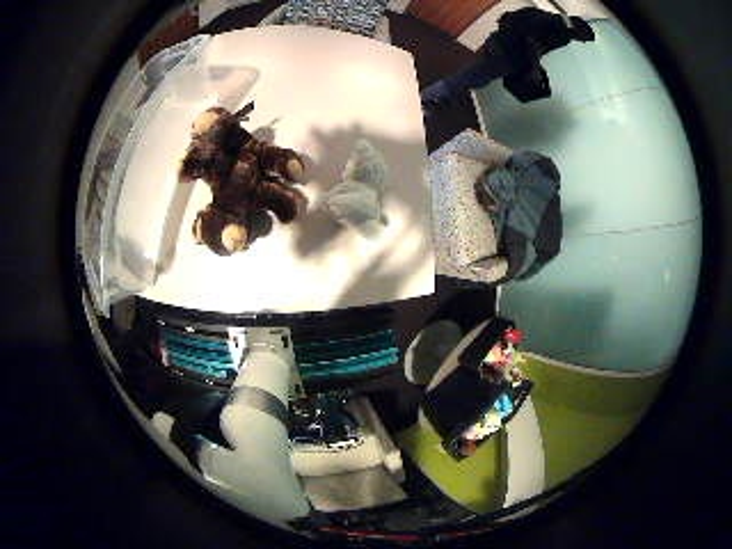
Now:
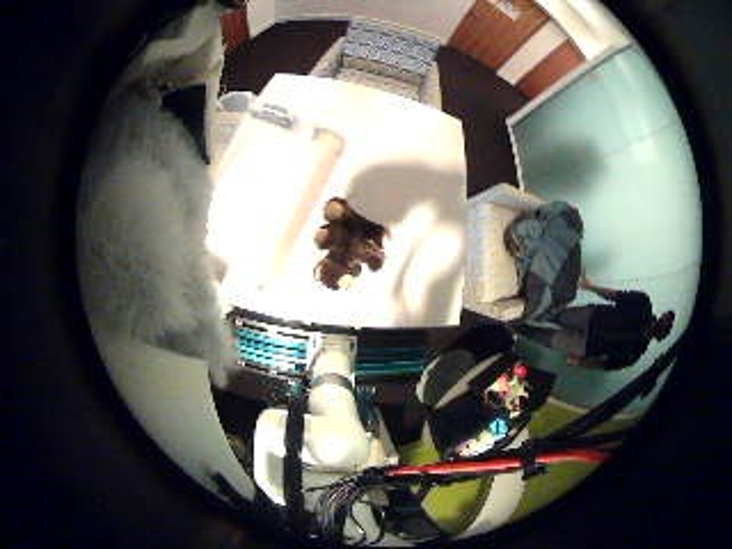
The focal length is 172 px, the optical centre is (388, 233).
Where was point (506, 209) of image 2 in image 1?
[474, 160]
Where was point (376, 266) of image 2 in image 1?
[288, 212]
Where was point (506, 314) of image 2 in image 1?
[488, 275]
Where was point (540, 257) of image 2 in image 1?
[518, 210]
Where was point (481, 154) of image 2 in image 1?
[442, 114]
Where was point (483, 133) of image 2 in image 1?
[445, 96]
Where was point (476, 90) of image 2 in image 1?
[435, 54]
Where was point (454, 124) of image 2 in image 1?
[402, 54]
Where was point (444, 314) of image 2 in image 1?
[412, 280]
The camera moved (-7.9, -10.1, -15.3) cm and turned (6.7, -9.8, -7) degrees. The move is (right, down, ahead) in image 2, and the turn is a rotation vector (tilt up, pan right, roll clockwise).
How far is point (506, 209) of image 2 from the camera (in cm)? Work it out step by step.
Same point in image 1: (474, 160)
Lens distortion: too large to triangulate
Estimated depth ≈ 108.4 cm
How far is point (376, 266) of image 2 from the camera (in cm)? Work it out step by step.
Same point in image 1: (288, 212)
Lens distortion: too large to triangulate
Estimated depth ≈ 41.4 cm
